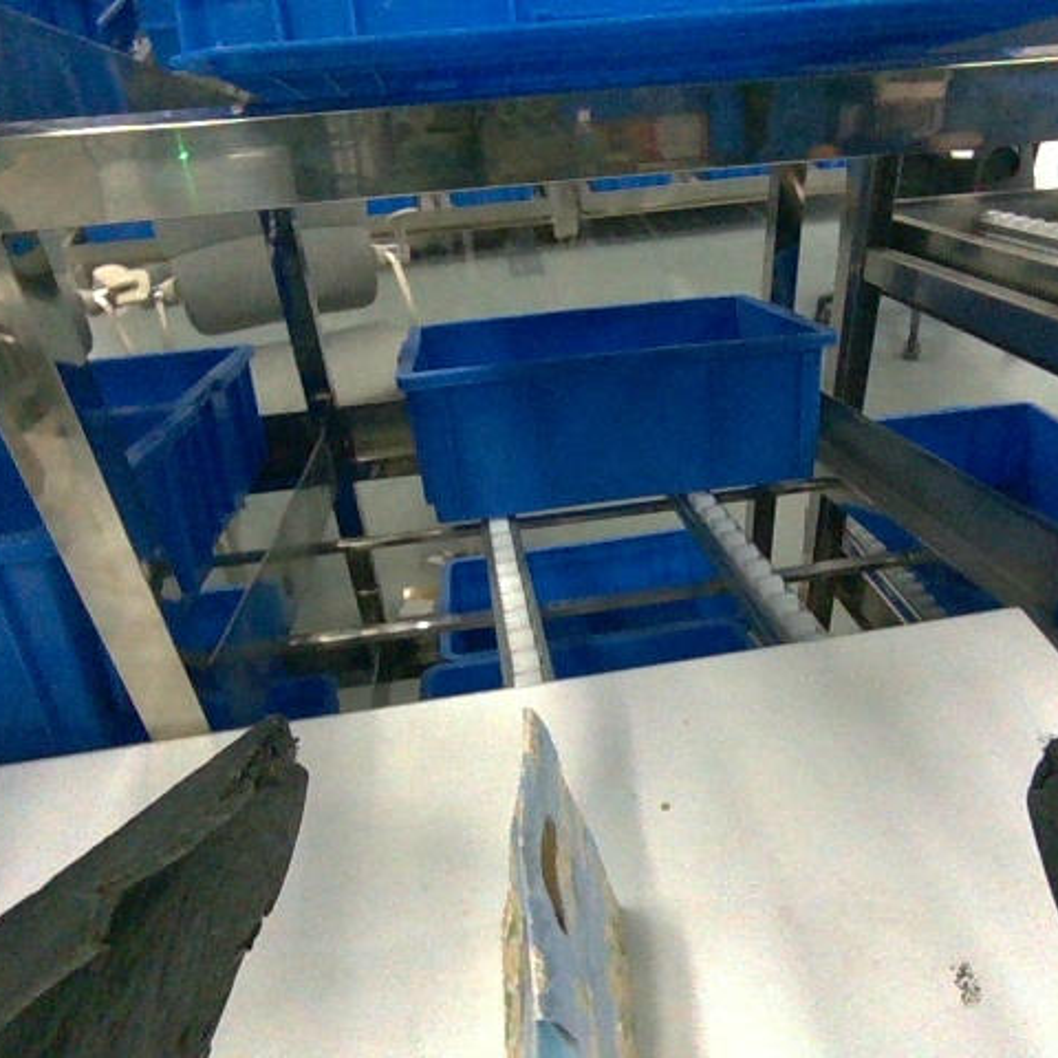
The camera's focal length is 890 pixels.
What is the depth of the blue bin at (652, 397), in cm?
96.9
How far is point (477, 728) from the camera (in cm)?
54.8
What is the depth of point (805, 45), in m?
0.410
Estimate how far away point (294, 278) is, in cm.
106.6
